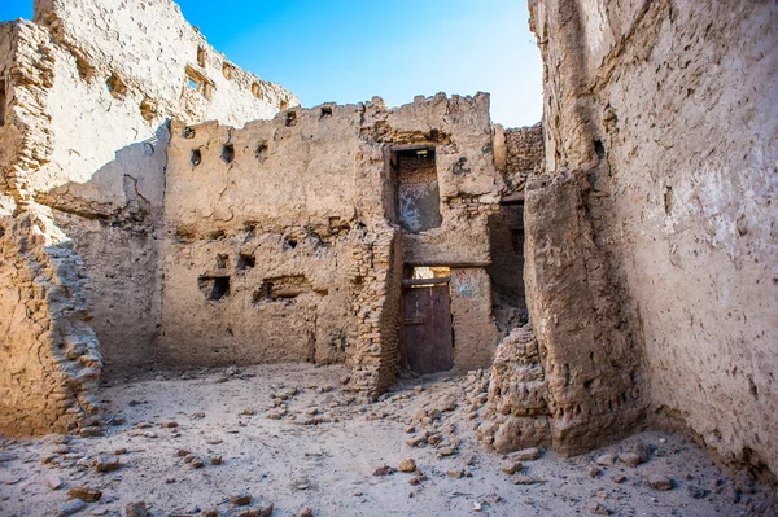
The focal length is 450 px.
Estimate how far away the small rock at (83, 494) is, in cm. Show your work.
Edge pixels: (68, 491), (101, 496)
True size ≈ 25.5 cm
Apparent size = sqrt((101 - 68)^2 + (496 - 491)^2) = 33 px
Distance = focal length * true size / apparent size = 450 * 25.5 / 33 = 347.7 cm
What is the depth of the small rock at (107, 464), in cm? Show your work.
Edge pixels: (94, 467), (120, 462)
True size ≈ 23.2 cm
Apparent size = sqrt((120 - 94)^2 + (467 - 462)^2) = 26 px
Distance = focal length * true size / apparent size = 450 * 23.2 / 26 = 401.5 cm
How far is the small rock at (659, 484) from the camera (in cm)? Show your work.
Edge pixels: (647, 480), (674, 485)
True size ≈ 18.2 cm
Apparent size = sqrt((674 - 647)^2 + (485 - 480)^2) = 27 px
Distance = focal length * true size / apparent size = 450 * 18.2 / 27 = 303.3 cm
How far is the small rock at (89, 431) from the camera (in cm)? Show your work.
Edge pixels: (78, 432), (103, 430)
True size ≈ 27.9 cm
Apparent size = sqrt((103 - 78)^2 + (432 - 430)^2) = 25 px
Distance = focal length * true size / apparent size = 450 * 27.9 / 25 = 502.2 cm
